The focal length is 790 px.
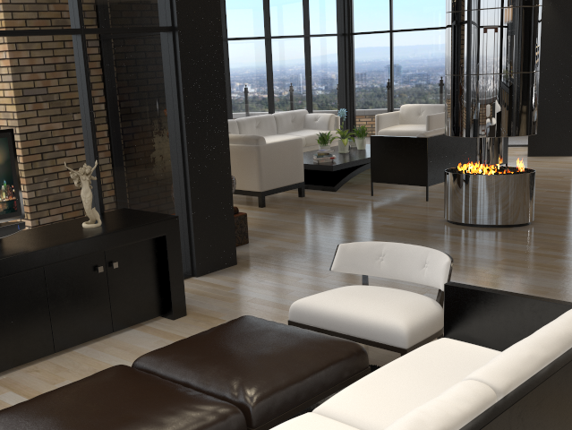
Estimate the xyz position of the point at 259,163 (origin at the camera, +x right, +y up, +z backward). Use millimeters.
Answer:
(-323, 607, -9459)

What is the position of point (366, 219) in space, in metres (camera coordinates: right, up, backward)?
(0.87, -0.06, -8.60)

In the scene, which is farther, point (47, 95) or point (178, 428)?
point (47, 95)

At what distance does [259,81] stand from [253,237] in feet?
17.8

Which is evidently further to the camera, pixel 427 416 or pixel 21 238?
pixel 21 238

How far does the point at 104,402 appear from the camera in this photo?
10.3 feet

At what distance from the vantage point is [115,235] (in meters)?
5.12

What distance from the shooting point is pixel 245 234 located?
7.75 m

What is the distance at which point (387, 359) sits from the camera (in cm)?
471

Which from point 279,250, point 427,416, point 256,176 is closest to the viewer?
point 427,416

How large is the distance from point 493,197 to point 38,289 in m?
4.73

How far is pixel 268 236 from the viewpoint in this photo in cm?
803

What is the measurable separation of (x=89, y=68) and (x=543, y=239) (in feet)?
14.2

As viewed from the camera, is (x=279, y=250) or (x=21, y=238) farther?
(x=279, y=250)

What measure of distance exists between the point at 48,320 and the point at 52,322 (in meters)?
0.03

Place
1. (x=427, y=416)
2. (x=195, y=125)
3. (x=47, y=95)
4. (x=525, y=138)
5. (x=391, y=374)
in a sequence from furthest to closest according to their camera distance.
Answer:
1. (x=525, y=138)
2. (x=195, y=125)
3. (x=47, y=95)
4. (x=391, y=374)
5. (x=427, y=416)

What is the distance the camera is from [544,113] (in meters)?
12.4

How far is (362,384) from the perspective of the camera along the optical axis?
3.12 metres

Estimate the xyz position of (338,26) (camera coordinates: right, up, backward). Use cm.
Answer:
(93, 332, -1431)

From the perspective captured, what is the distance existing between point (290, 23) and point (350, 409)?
36.5 feet

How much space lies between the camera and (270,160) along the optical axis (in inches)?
378

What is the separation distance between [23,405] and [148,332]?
220 centimetres

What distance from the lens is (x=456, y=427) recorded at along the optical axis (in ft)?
7.30
